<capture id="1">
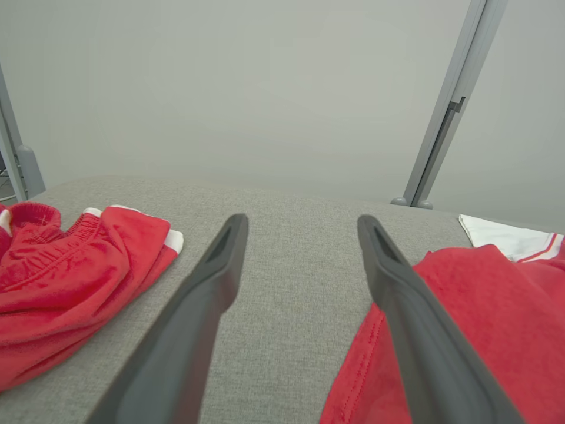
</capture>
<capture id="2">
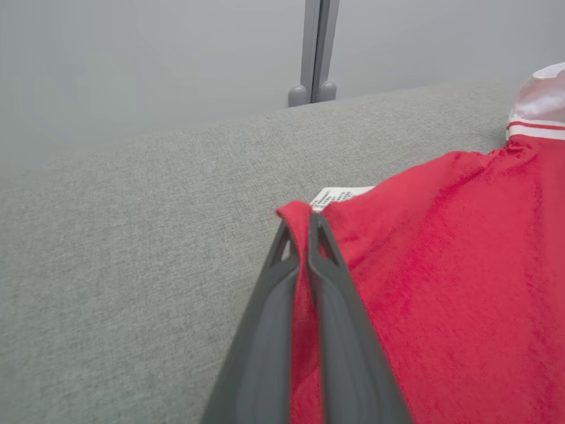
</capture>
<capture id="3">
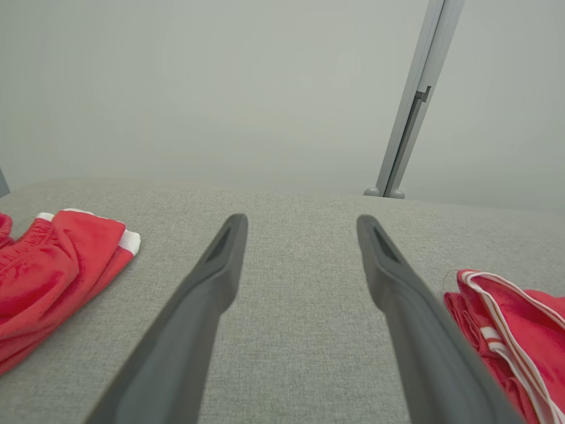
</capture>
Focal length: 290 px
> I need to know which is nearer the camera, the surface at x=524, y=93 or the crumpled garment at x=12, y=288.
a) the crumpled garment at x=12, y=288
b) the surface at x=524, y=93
a)
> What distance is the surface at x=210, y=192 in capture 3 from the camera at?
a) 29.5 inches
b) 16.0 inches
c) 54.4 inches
b)
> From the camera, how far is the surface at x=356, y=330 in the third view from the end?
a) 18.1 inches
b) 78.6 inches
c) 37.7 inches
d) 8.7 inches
d)
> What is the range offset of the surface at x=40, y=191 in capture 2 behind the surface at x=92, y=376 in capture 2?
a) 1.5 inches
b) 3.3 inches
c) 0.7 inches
b)
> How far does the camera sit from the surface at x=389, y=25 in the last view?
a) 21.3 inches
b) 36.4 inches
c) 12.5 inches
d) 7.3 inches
a)
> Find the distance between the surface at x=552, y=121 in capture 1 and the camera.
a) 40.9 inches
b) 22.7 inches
b)
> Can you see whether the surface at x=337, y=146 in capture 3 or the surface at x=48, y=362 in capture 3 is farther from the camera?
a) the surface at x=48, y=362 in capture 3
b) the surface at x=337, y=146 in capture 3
b)
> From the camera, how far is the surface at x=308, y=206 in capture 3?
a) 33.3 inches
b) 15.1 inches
b)
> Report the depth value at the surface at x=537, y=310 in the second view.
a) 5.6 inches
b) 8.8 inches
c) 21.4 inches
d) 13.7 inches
a)
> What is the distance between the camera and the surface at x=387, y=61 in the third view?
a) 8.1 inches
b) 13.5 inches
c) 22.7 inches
c)
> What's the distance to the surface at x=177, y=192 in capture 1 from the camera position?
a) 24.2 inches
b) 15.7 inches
b)
